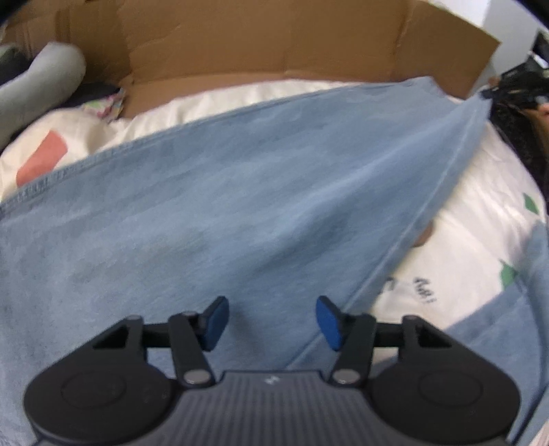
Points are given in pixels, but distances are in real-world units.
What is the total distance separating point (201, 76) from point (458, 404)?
0.54 metres

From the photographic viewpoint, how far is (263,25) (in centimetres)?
34.2

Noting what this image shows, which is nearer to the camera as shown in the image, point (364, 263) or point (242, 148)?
point (364, 263)

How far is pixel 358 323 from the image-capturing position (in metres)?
0.09

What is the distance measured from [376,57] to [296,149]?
34.1 cm

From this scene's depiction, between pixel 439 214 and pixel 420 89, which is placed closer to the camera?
pixel 439 214

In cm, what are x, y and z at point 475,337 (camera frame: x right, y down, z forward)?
(18.1, 8.8, 15.8)

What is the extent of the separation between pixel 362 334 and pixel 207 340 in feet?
0.20

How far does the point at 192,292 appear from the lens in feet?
0.56

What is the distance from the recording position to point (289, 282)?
0.609 ft

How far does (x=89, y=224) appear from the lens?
0.638 ft

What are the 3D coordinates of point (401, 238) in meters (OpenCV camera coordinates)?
(0.118, 0.000, 0.212)

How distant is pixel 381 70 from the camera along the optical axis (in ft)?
1.30

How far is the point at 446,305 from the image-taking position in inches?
7.11

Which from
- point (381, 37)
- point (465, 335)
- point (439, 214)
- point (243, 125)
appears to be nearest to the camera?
point (465, 335)

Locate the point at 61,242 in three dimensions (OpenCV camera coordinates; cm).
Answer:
(-20.6, 0.4, 18.1)

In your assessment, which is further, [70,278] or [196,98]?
[196,98]

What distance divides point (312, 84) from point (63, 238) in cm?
40.0

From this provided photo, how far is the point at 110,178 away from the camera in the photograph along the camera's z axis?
22.1cm

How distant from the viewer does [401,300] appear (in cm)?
18.3

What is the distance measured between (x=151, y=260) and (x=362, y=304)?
0.17 m

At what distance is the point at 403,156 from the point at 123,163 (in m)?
0.32

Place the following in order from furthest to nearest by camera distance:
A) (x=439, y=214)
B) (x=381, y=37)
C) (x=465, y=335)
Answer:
(x=381, y=37), (x=439, y=214), (x=465, y=335)
